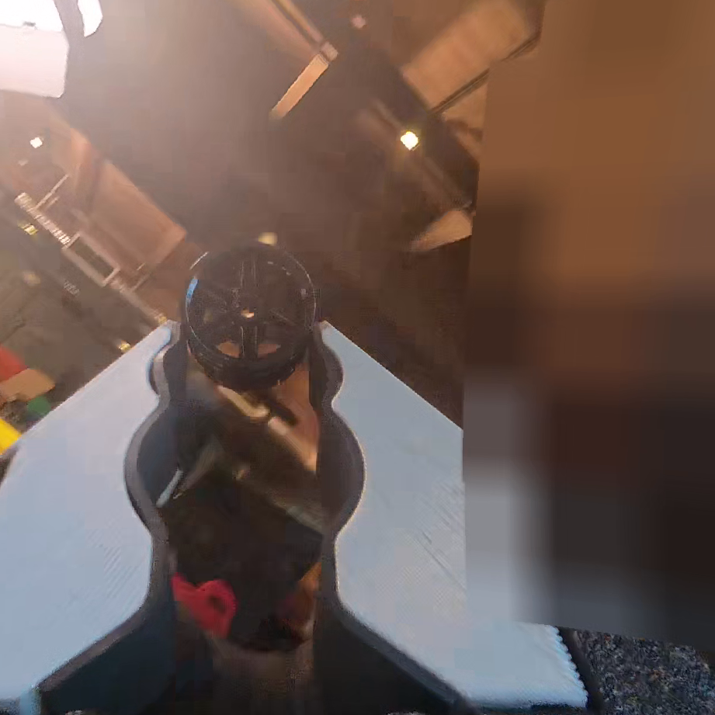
pixel 223,320 distance from viewpoint = 14 cm
pixel 23,32 distance from viewpoint = 61 cm
distance camera to pixel 370,147 = 390 cm
pixel 376,5 distance from viewpoint = 328 cm
depth of pixel 434,373 = 480 cm
